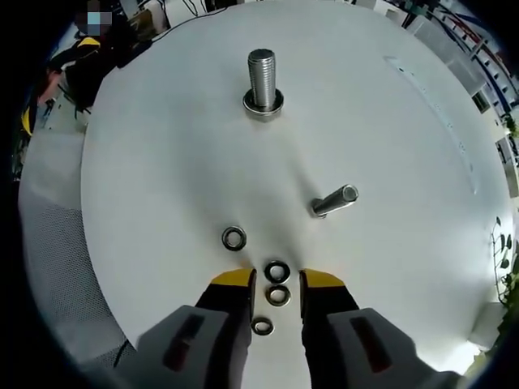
**Question:** What's the small steel washer near (235, 247)'s width? Tell me briefly.
**Answer:** The width across the small steel washer near (235, 247) works out to 2.0 centimetres.

**Question:** If I'm looking through this camera, how far away is the small steel washer near (235, 247)? Tell me briefly.
**Answer:** The small steel washer near (235, 247) appears at a camera distance of 13.1 centimetres.

